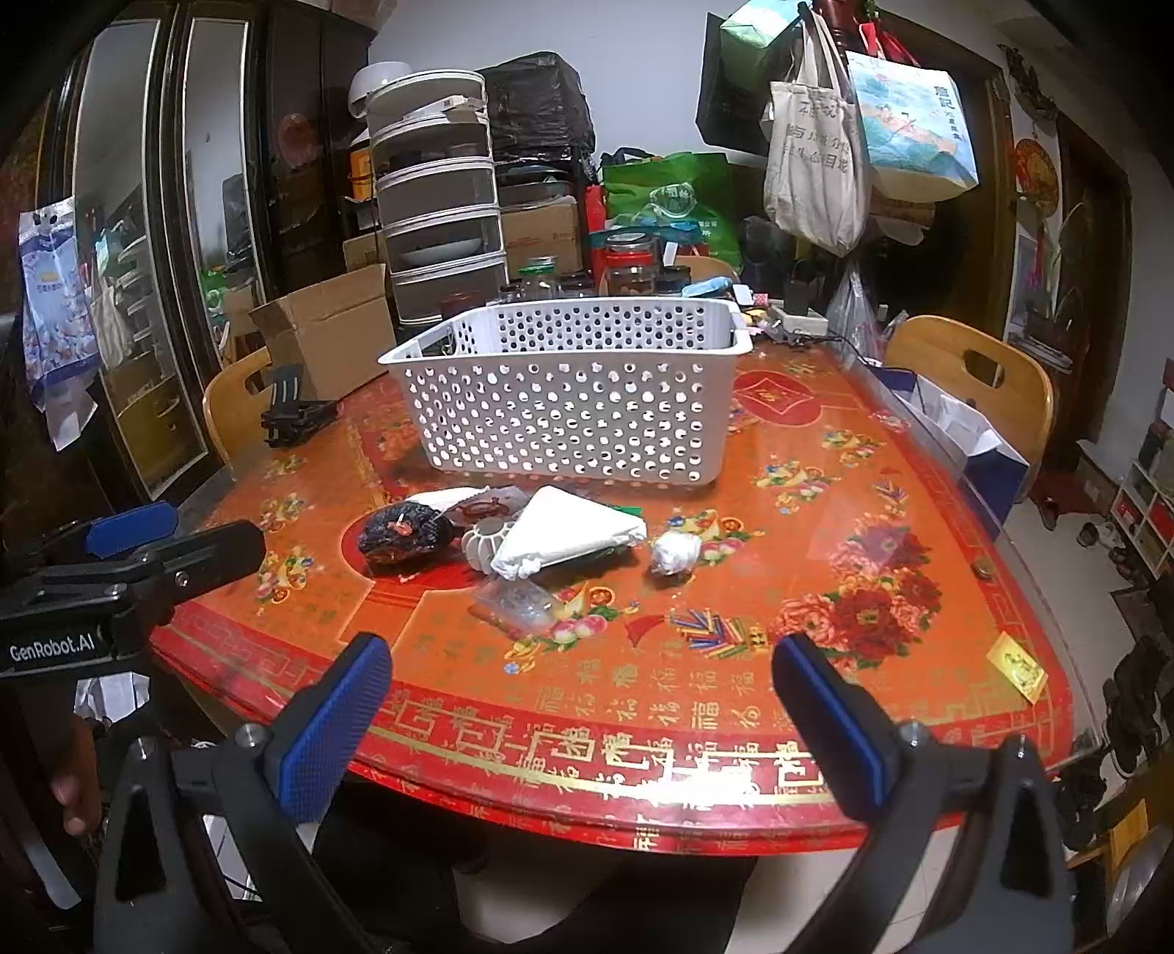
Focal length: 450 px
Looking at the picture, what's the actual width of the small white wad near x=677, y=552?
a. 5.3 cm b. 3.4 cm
b
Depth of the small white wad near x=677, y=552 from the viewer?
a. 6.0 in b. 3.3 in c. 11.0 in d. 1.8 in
c
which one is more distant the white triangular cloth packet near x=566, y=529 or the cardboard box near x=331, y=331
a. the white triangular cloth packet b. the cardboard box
b
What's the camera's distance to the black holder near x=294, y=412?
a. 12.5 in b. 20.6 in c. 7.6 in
b
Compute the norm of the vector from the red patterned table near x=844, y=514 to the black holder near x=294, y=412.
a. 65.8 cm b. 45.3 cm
a
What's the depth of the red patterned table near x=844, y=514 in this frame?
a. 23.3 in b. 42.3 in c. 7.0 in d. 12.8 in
d
